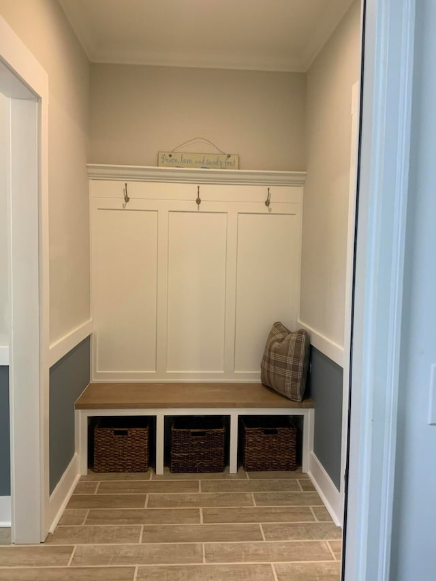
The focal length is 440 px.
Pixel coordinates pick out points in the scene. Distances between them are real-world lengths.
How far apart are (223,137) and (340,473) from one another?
224 centimetres

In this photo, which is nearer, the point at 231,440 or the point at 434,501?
the point at 434,501

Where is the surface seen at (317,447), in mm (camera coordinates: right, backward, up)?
(615, -2740, -976)

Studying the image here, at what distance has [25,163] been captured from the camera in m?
1.96

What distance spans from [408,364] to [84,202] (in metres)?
2.43

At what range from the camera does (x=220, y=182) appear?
305 centimetres

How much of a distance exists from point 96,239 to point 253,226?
109 centimetres

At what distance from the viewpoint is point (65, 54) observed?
7.82 feet

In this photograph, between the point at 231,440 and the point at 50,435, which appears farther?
the point at 231,440

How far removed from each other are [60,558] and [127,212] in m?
2.03

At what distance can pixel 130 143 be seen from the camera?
3.03 m

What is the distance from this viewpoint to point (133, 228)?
3041 millimetres

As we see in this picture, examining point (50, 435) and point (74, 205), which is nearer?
point (50, 435)

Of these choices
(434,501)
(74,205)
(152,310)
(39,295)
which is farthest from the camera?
(152,310)

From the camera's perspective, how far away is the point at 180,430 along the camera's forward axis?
2.79 meters

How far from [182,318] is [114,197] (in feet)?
3.12

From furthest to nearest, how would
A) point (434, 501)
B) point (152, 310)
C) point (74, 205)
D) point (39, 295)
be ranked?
point (152, 310)
point (74, 205)
point (39, 295)
point (434, 501)

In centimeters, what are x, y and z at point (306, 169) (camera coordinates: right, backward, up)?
(61, -304, 84)

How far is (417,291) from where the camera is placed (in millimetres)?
909

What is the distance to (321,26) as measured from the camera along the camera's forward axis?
2.55 meters

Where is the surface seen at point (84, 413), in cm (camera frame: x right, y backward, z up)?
(-83, -273, -76)

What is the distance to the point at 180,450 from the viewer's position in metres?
2.80

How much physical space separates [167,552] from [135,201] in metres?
2.09
